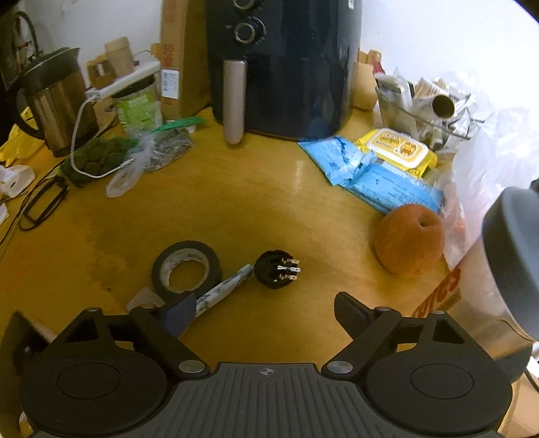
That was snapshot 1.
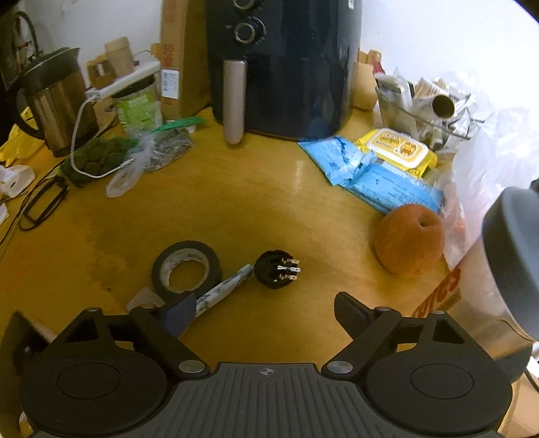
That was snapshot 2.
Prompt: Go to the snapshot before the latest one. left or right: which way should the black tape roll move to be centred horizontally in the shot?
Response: Right.

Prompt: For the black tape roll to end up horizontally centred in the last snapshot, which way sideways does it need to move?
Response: Right.

